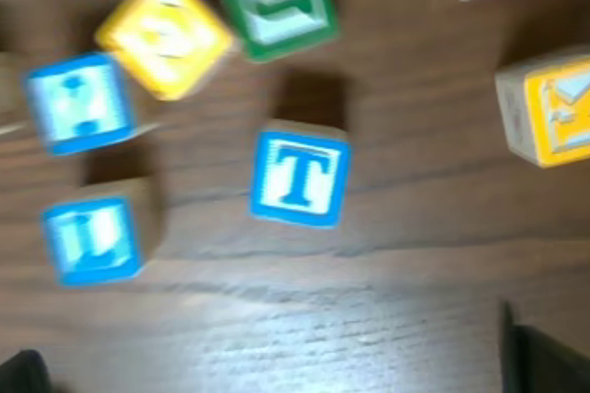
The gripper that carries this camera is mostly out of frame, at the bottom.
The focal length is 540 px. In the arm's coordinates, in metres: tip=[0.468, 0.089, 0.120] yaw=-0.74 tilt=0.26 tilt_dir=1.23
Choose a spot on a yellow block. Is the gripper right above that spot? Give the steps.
Yellow block: at (580, 91)
Going straight down, the gripper lands at: (296, 217)
Offset right in the image ≈ 0.089 m
Offset up in the image ≈ 0.052 m
Image right, in the arm's axes = (cos(yaw), sin(yaw)) = (cos(-0.74), sin(-0.74)) = (0.738, -0.674)
Image up, in the arm's axes = (-sin(yaw), cos(yaw)) = (0.674, 0.738)
Move = offset right · image right + offset up · image up = 0.089 · (0.738, -0.674) + 0.052 · (0.674, 0.738) = (0.101, -0.022) m
New position = tip + move = (0.468, 0.089) + (0.101, -0.022) = (0.569, 0.067) m
Distance to move = √(0.101² + (-0.022)²) = 0.103 m
Lined up (within 0.02 m)? 0.103 ≥ 0.02, so no
